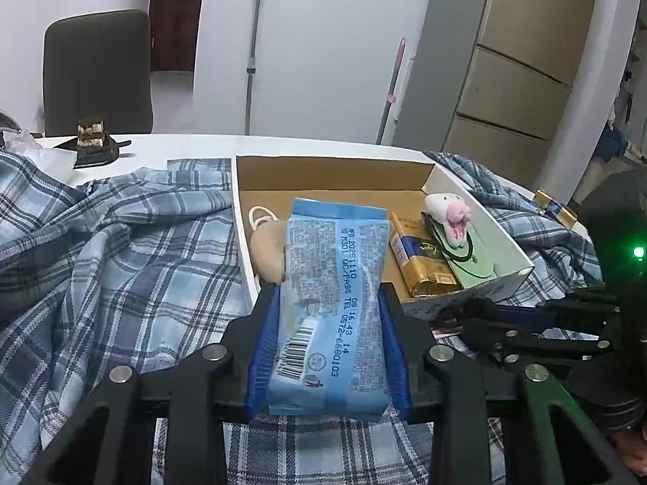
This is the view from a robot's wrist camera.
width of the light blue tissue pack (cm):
3.4
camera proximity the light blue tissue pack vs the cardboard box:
light blue tissue pack
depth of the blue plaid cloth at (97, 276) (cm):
16.5
